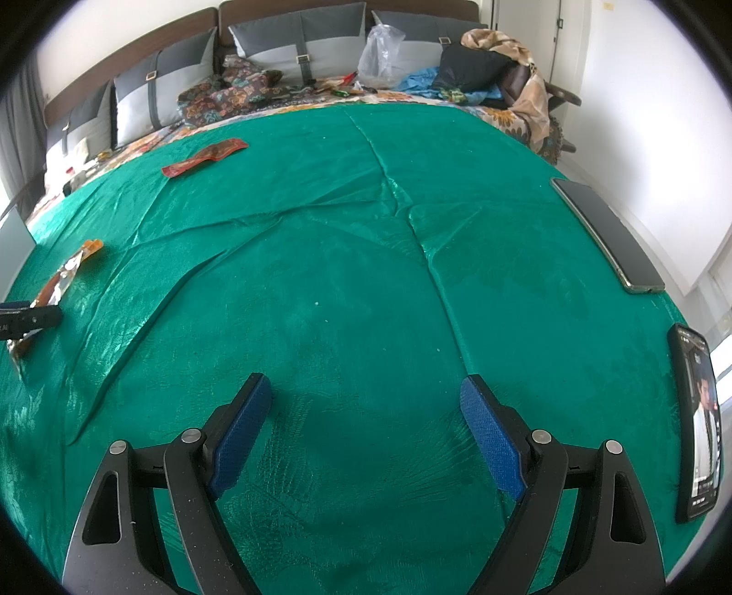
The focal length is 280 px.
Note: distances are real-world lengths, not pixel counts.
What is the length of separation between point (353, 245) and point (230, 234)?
9.3 centimetres

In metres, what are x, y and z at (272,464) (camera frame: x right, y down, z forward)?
(-0.037, 0.066, 0.098)

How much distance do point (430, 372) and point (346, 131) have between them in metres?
0.329

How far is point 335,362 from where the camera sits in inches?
5.04

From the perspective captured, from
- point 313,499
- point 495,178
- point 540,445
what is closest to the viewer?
point 540,445

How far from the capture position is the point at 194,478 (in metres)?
0.051

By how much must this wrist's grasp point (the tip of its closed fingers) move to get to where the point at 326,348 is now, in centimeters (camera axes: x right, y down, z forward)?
(-1.8, -1.5, 0.3)

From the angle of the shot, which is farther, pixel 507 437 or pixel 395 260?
pixel 395 260

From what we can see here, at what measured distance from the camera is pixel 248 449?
0.272 ft

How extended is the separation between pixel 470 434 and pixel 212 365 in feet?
0.412

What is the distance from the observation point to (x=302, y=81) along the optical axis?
33.16 inches

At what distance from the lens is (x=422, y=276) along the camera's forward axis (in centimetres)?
16.0

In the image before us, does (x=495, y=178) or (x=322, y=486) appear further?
(x=495, y=178)

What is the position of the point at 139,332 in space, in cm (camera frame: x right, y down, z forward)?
(-13.9, 1.8, 13.5)

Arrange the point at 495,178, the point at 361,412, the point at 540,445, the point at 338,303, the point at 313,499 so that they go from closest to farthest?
the point at 540,445 < the point at 313,499 < the point at 361,412 < the point at 338,303 < the point at 495,178

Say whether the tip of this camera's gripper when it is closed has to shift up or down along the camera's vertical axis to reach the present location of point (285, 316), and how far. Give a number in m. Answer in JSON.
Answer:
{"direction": "up", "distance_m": 0.030}

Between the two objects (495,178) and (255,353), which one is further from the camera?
(495,178)

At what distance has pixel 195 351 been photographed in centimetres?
13.0

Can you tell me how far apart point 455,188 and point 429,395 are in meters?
0.184

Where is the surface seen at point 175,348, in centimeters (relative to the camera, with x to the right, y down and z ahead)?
(-10.3, 2.4, 13.0)

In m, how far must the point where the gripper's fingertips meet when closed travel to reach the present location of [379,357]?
0.014

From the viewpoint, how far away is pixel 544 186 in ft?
0.789

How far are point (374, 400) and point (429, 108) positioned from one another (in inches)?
20.39

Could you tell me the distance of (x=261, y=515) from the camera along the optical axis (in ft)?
0.275

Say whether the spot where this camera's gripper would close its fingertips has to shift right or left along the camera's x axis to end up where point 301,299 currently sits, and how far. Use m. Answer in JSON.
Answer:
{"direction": "left", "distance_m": 0.034}

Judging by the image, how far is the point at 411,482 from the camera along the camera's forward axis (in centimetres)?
9.5

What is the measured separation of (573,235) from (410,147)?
0.644ft
